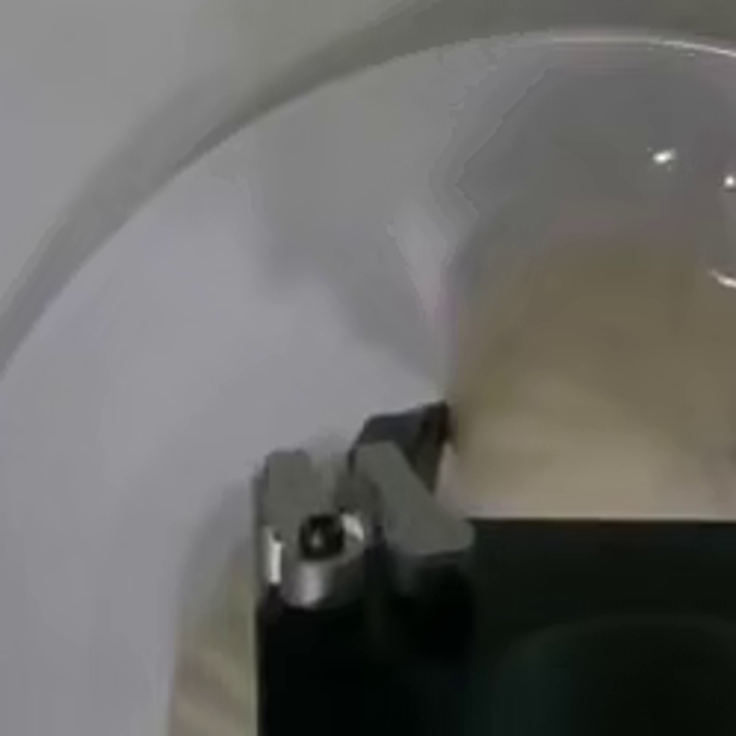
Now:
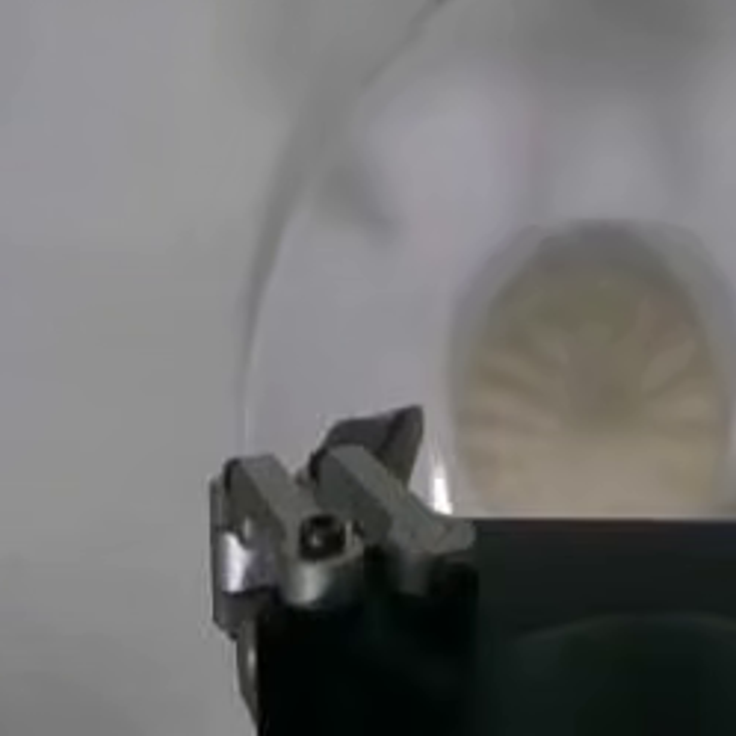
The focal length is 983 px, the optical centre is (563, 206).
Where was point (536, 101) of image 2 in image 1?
[284, 304]
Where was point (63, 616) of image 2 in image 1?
out of view
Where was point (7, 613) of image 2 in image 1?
out of view
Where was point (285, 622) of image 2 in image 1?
on the gripper
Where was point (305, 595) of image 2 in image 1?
on the gripper
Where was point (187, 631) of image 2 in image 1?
out of view
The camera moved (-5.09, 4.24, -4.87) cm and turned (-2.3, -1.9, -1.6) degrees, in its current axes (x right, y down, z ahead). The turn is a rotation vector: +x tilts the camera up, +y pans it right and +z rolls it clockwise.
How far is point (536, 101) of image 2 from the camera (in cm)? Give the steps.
In image 1: (284, 304)
Lens distortion: small
Without the rotation = (284, 304) rotated by (2.3, 1.9, 1.6) degrees = (318, 256)
Disparity in x = 318 - 536 = -218 px
Pixels from centre = 318 - 563 = -245 px
Depth = (focal length * move right - pixels from centre * move ahead) / disparity = (983 * (-5.09) - (-245) * (-4.87)) / (-218) = (-5003.47 - 1193.15) / (-218) = -6196.62 / (-218) = 28.4 cm
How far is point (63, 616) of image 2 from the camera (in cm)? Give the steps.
In image 1: out of view, so can't triangulate
Depth ~ 28.6 cm
